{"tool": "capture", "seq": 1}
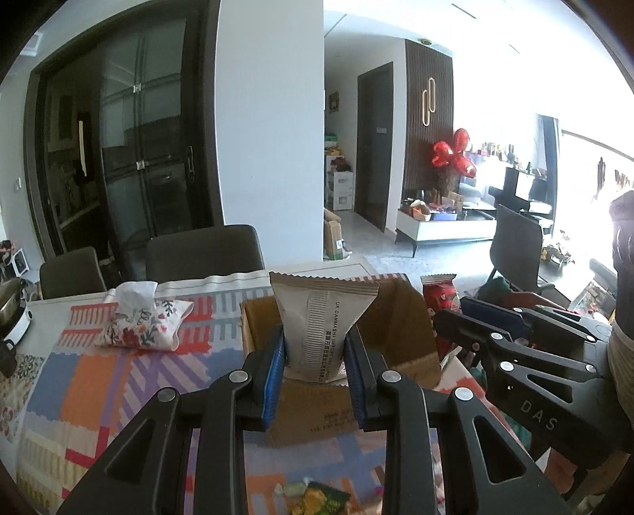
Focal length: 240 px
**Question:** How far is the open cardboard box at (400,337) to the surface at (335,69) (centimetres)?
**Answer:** 403.5 centimeters or so.

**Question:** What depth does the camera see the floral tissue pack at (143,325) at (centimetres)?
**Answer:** Somewhere near 37.6 centimeters.

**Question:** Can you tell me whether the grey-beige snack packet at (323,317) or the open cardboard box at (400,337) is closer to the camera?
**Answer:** The grey-beige snack packet is in front.

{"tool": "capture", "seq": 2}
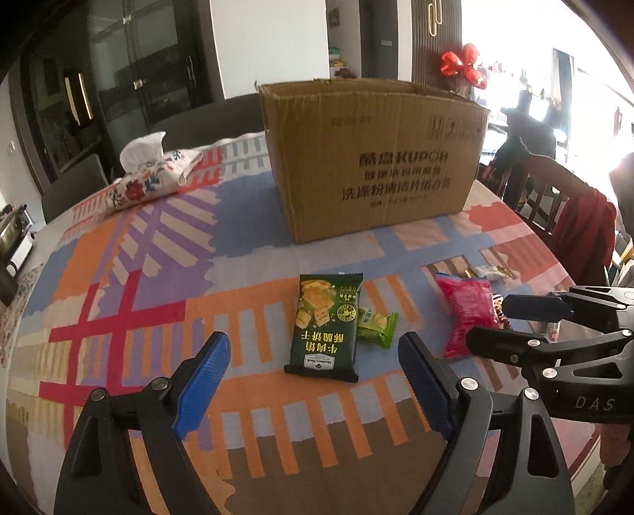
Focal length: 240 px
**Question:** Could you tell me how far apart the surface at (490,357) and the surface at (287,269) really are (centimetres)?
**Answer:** ~18.8 centimeters

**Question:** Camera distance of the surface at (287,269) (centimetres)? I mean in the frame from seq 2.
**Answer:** It's roughly 23.6 centimeters from the lens.

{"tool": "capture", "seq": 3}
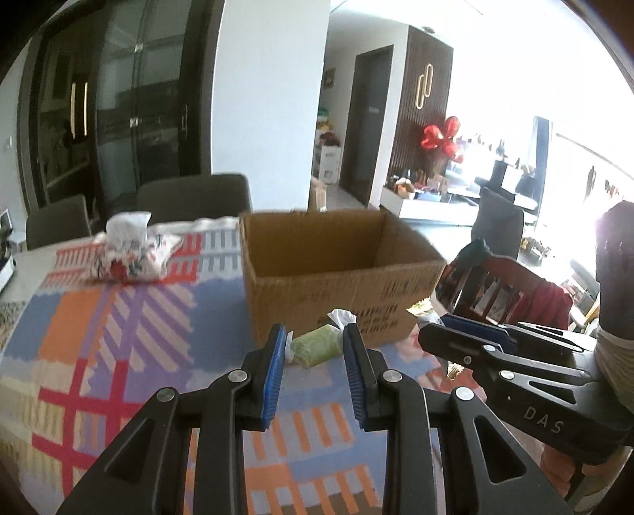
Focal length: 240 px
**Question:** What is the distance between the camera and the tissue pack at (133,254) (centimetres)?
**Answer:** Around 37.0 centimeters.

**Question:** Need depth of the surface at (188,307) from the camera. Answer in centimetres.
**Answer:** Depth: 36.3 centimeters.

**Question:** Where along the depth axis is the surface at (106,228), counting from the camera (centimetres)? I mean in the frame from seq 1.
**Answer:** I'd say 117.3 centimeters.

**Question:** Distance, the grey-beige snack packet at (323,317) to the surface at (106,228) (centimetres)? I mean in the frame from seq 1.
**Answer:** Just about 177.3 centimeters.

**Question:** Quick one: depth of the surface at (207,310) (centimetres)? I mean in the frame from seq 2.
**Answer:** Depth: 20.9 centimeters.

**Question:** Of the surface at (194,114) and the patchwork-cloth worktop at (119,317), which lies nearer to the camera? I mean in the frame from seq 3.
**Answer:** The patchwork-cloth worktop at (119,317) is closest.

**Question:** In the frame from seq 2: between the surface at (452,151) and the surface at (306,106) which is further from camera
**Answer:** The surface at (452,151), by depth.

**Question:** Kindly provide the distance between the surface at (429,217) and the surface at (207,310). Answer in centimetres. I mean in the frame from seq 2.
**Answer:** My estimate is 27.1 centimeters.

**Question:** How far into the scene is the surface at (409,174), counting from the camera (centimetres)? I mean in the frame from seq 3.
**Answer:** About 235.0 centimeters from the camera.

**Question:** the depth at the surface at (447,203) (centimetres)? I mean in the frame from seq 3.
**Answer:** I'd estimate 236.7 centimeters.

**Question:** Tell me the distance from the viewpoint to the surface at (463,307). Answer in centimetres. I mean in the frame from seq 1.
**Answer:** Approximately 14.7 centimeters.

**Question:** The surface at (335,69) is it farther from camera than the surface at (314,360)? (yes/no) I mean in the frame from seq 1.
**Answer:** yes

